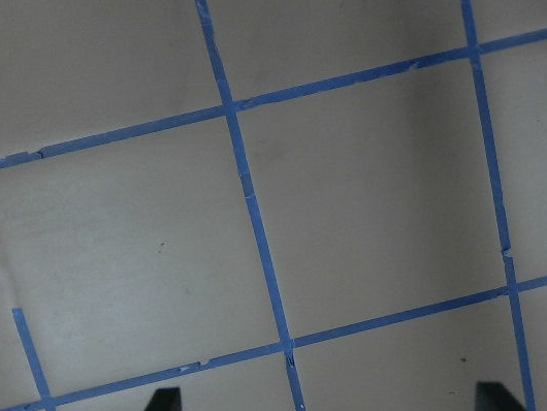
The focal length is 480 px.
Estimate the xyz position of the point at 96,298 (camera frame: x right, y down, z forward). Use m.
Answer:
(-0.173, 0.091, 0.471)

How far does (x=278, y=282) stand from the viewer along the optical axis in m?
0.476

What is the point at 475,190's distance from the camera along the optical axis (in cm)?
47.1

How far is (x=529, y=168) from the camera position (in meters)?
0.469

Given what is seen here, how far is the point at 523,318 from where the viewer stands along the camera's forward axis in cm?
49.2

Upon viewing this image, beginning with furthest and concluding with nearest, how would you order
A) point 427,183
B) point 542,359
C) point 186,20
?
point 542,359, point 427,183, point 186,20

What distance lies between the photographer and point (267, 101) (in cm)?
45.2

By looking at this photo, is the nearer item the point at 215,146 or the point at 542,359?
the point at 215,146

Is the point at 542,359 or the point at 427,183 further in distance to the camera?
the point at 542,359

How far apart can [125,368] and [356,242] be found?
0.264 metres

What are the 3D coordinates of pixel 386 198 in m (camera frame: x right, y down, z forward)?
(0.111, -0.007, 0.469)

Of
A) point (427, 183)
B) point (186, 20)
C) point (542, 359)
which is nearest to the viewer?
point (186, 20)

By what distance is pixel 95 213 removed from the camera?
460 millimetres

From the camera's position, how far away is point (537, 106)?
461 mm

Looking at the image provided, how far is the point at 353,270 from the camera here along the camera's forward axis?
47.7cm

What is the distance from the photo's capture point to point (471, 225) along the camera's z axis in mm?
476

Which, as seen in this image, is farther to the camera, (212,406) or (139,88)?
(212,406)

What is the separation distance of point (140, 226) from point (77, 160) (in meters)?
0.083

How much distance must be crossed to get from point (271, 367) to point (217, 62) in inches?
11.97

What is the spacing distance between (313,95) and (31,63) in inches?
10.04

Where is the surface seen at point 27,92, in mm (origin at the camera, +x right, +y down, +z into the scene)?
(-222, -102, 443)

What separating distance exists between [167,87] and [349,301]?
27.1cm

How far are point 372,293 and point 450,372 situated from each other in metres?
0.125
